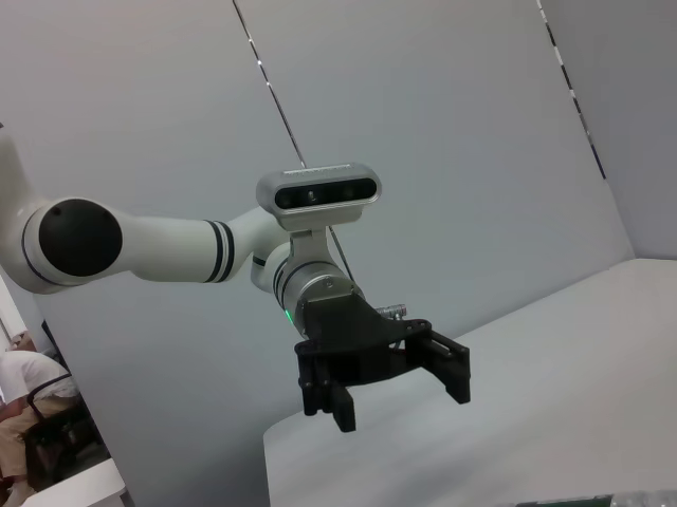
**Is point (335, 436) at a shallower depth than point (528, 280)? Return a boolean.**
true

**Is the white tabletop at (508, 401) or is point (229, 459) the farther one from the camera? Tell me briefly.**
The more distant is point (229, 459).

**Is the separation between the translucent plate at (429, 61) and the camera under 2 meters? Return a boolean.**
I'd need a view that shows the translucent plate, and this one doesn't.

**Where in the image do you see a grey panelled wall, and how far from the camera (in m)?**
(444, 127), 0.929 meters

